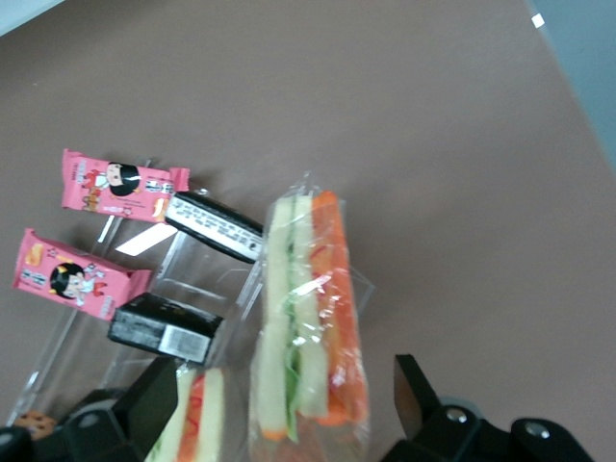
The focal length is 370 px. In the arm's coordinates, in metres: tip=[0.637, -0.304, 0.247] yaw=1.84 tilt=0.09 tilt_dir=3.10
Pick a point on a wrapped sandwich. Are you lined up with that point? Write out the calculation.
Wrapped sandwich: at (313, 326)
Where the gripper would land: (292, 326)
Error right in the picture ≈ 0.010 m
Error up in the picture ≈ 0.000 m
Picture right, in the arm's axes = (cos(yaw), sin(yaw)) = (cos(1.84), sin(1.84)) = (-0.266, 0.964)
Picture up, in the arm's axes = (-sin(yaw), cos(yaw)) = (-0.964, -0.266)
Move = error right × picture right + error up × picture up = 0.010 × (-0.266, 0.964) + 0.000 × (-0.964, -0.266) = (-0.003, 0.010) m
Target = tip + move = (0.637, -0.304) + (-0.003, 0.010) = (0.634, -0.294) m
Length of the move = √((-0.003)² + 0.010²) = 0.010 m
Lined up (within 0.02 m)? 0.010 < 0.02, so yes
